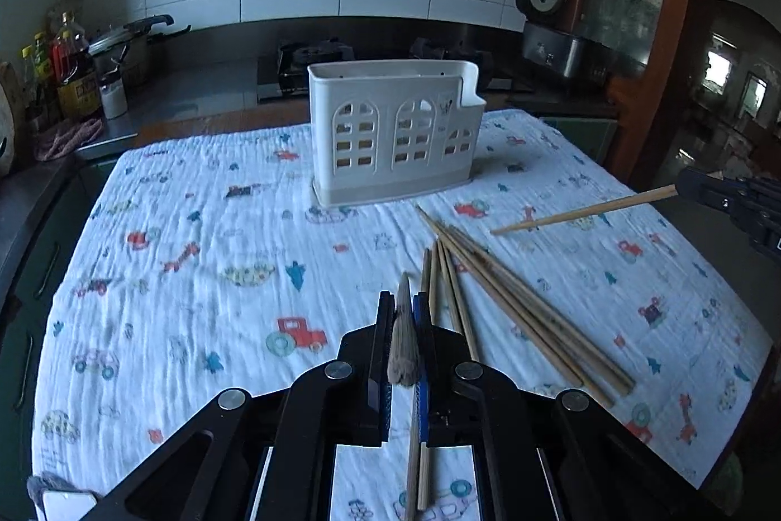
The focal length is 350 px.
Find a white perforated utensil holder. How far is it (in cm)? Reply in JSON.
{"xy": [393, 127], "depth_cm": 33.4}
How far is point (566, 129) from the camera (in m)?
0.906
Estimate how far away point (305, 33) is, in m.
0.968
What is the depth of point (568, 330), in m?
0.258
